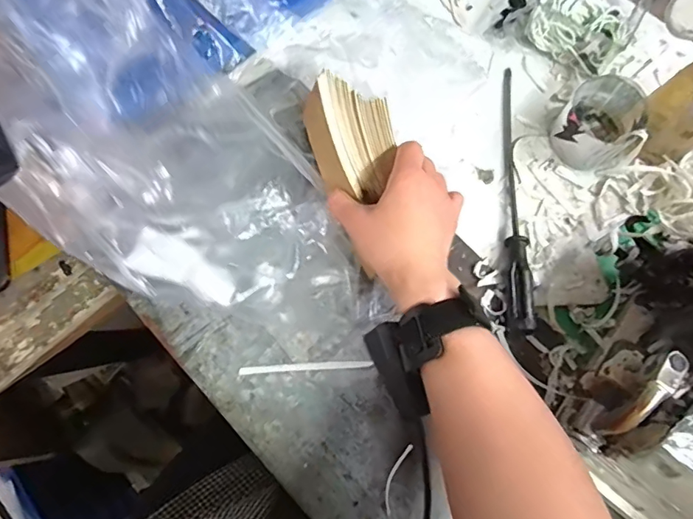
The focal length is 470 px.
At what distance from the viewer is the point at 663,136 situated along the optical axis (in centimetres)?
42.7

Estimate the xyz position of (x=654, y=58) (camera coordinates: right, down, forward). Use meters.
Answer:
(0.325, -0.212, 0.500)

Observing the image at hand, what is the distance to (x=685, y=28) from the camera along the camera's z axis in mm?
256

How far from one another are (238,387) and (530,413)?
9.08 inches

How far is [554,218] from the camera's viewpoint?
1.443ft

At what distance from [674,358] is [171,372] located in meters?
0.834

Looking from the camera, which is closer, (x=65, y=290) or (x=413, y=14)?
(x=413, y=14)

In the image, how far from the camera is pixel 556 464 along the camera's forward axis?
23.1cm

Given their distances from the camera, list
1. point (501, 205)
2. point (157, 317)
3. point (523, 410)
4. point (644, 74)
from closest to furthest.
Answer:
point (523, 410) < point (157, 317) < point (501, 205) < point (644, 74)

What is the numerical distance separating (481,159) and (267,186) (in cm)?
20.9

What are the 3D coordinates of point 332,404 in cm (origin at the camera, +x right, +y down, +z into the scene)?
(-1.1, 11.8, 38.4)

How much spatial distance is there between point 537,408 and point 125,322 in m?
0.789

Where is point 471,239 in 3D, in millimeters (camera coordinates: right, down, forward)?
(116, -18, 438)

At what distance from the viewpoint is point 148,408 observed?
0.907m

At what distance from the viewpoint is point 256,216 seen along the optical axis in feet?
1.298

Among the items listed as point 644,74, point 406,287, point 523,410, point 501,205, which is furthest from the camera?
point 644,74

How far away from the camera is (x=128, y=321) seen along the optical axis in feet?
2.820

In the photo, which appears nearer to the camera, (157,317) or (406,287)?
(406,287)

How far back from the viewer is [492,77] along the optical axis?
0.484 metres

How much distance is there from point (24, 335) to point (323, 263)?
12.03 inches

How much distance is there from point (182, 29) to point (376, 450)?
1.270 ft

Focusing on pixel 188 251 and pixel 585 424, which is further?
pixel 188 251

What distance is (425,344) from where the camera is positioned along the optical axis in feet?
0.949
